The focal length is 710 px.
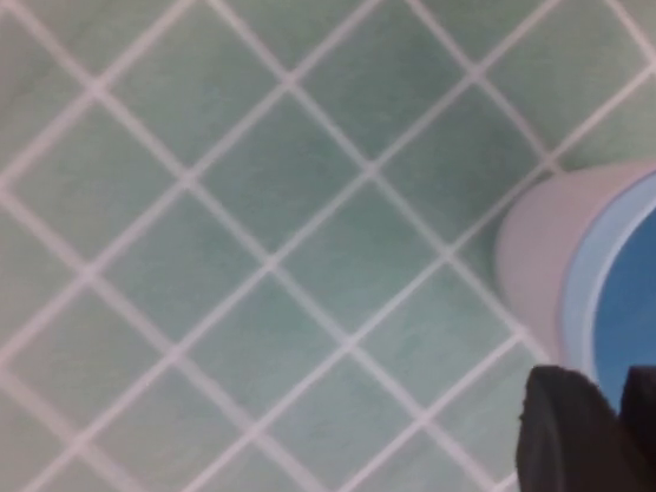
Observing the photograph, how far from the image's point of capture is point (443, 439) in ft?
0.881

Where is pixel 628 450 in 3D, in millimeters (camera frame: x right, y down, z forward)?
(36, 24, 86)

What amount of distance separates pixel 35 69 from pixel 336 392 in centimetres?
16.0

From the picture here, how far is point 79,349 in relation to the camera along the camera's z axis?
27.2 cm

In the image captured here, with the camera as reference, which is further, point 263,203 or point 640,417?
point 263,203

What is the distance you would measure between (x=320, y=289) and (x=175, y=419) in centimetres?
7.5

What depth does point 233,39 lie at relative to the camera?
0.252 m

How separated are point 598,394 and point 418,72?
0.172m

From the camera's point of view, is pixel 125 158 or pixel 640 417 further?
pixel 125 158

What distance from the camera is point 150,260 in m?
0.266

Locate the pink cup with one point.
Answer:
(537, 248)

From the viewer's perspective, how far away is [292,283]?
0.869 ft

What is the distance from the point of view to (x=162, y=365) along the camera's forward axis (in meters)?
0.271

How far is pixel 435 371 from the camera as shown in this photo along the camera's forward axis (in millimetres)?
266

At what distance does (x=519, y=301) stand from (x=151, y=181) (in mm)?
136

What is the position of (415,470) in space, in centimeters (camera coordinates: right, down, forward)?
(3.3, 8.5, 27.1)

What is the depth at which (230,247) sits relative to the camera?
264 millimetres
